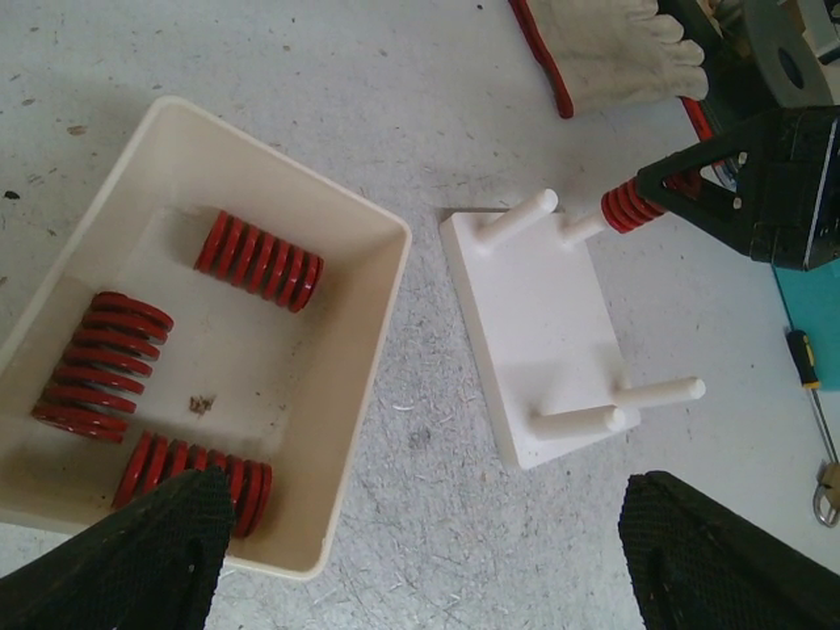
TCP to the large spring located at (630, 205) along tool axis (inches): 9.4
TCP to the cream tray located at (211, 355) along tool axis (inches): 5.1
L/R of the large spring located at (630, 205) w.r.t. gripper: right
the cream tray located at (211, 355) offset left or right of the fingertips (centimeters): 10.0 left
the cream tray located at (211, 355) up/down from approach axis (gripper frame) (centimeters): 4.2 down
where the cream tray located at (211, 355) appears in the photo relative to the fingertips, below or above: above
